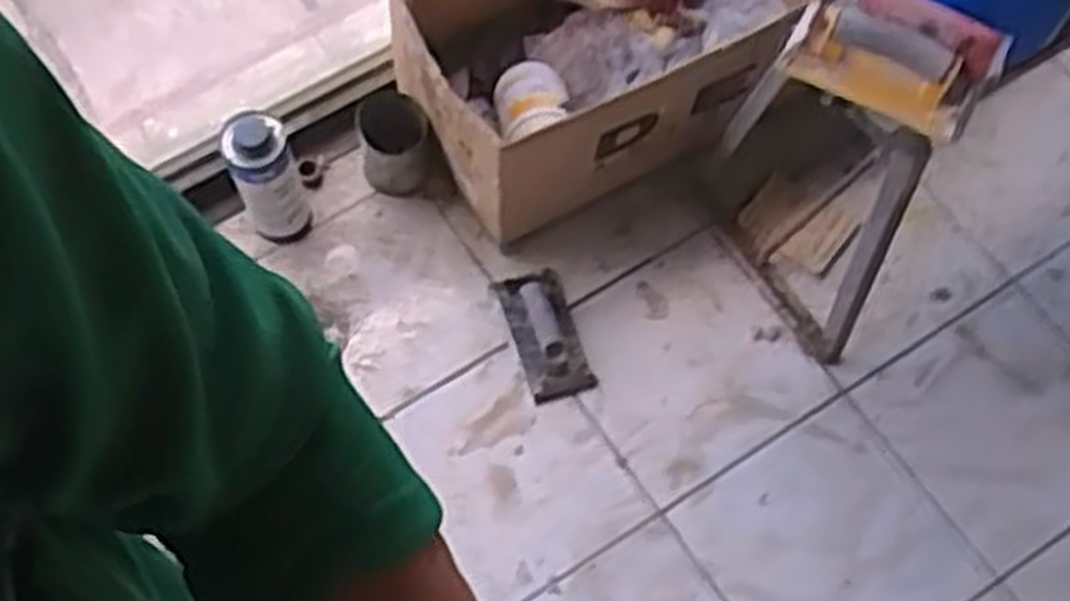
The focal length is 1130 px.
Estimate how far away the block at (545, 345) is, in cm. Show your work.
Endpoints: (524, 273), (569, 398)
Real size ≈ 17.8 cm
Apparent size = sqrt((569 - 524)^2 + (398 - 273)^2) = 133 px
Depth = focal length * real size / apparent size = 1130 * 17.8 / 133 = 151.2 cm
